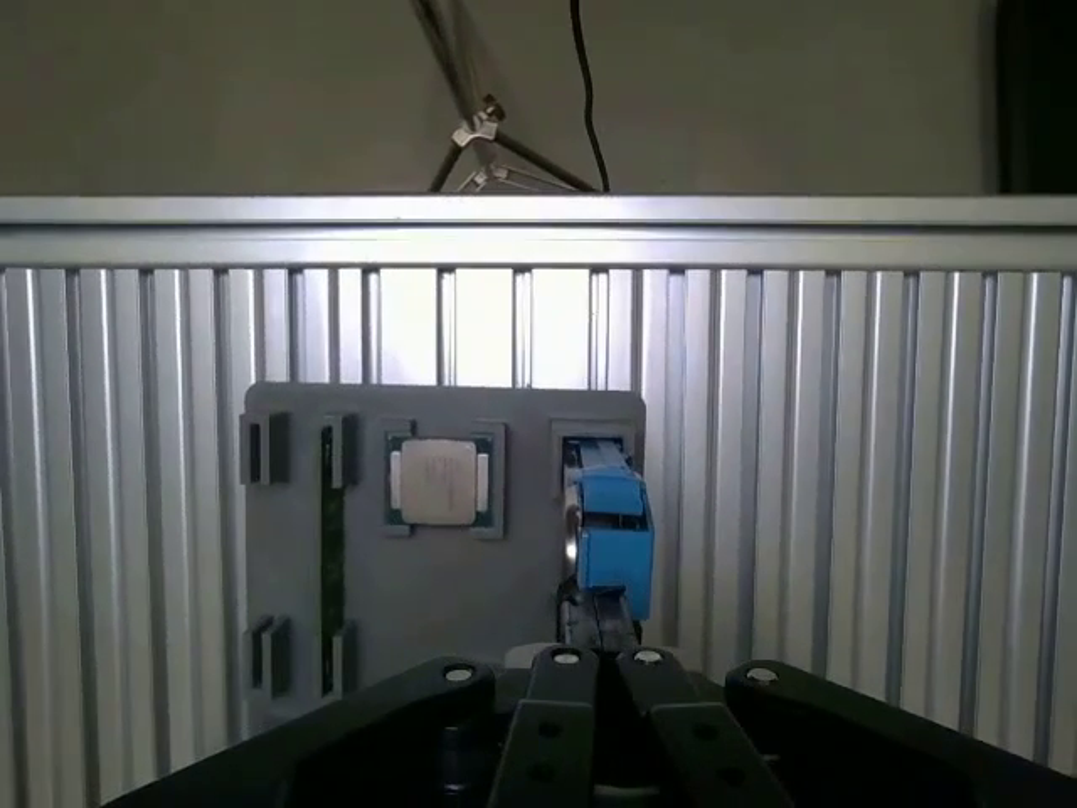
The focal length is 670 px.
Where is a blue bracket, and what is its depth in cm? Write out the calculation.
Location: (615, 554)
Edges: (579, 532), (652, 523)
Apparent span = √((652 − 579)² + (532 − 523)²) = 74 px
Actual span ≈ 2.2 cm
Distance = focal length × actual span ÷ apparent span = 670 × 2.2 ÷ 74 = 19.9 cm
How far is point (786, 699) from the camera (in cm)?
11.2
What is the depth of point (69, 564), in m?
0.353
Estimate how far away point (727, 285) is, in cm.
34.5
